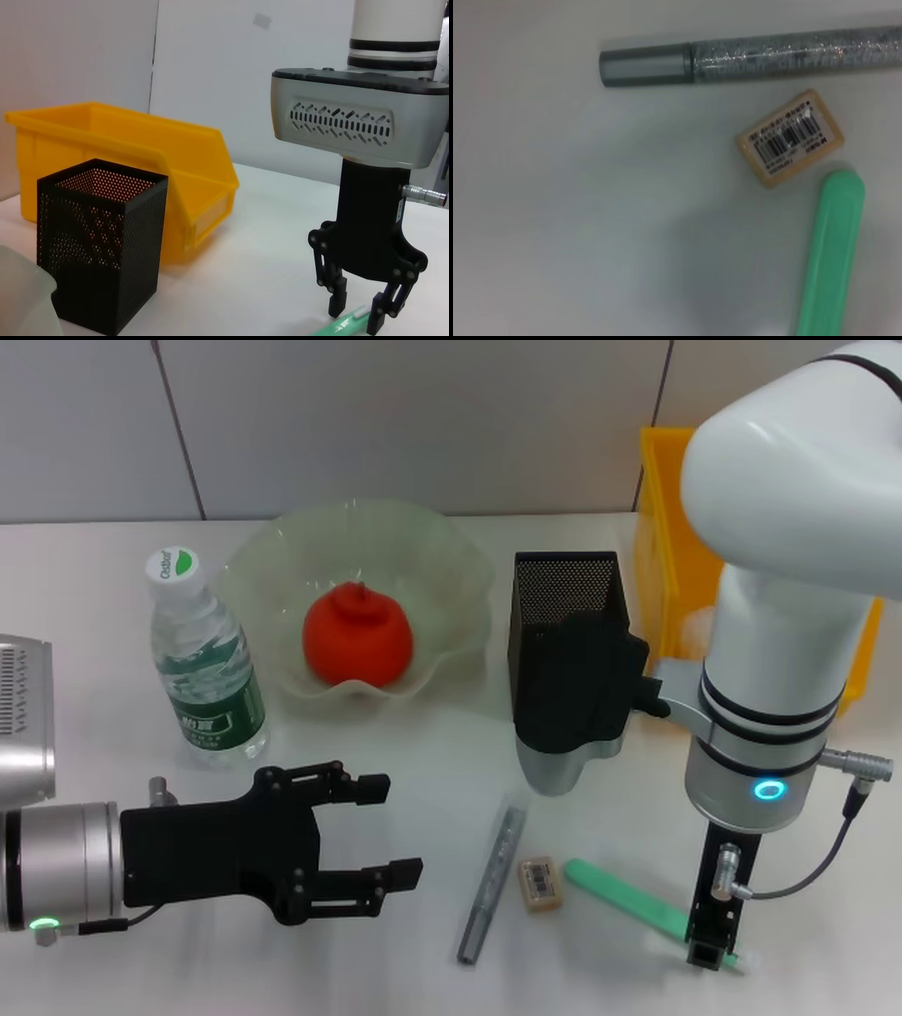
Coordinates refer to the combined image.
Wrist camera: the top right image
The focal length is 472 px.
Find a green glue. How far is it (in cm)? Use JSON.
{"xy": [828, 265], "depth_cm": 17.3}
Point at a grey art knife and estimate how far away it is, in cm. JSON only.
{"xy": [766, 55], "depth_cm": 16.1}
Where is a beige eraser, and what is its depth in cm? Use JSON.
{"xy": [789, 138], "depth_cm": 16.4}
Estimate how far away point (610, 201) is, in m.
0.18
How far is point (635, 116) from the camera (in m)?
0.18
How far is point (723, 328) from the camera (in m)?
0.18
